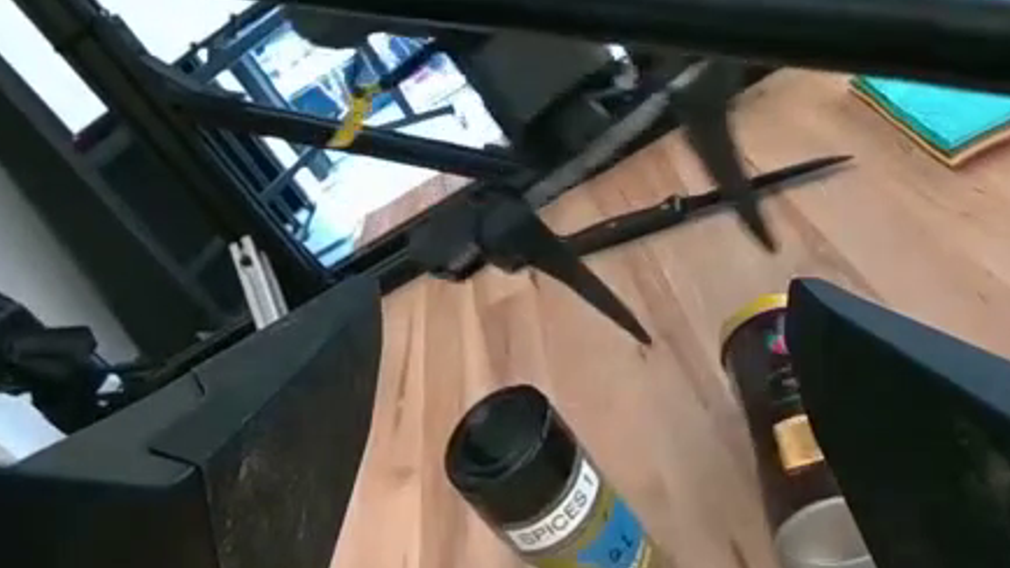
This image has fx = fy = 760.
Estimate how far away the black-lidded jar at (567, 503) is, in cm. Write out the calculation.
Physical size ≈ 3.9 cm
Opposite edges: (511, 546), (602, 477)
Size in the image = √((602 − 511)² + (546 − 477)²) = 114 px
Depth = focal length × physical size ÷ size in the image = 760 × 3.9 ÷ 114 = 26.0 cm
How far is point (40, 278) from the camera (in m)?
2.417
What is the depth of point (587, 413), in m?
0.404
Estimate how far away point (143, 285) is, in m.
2.560
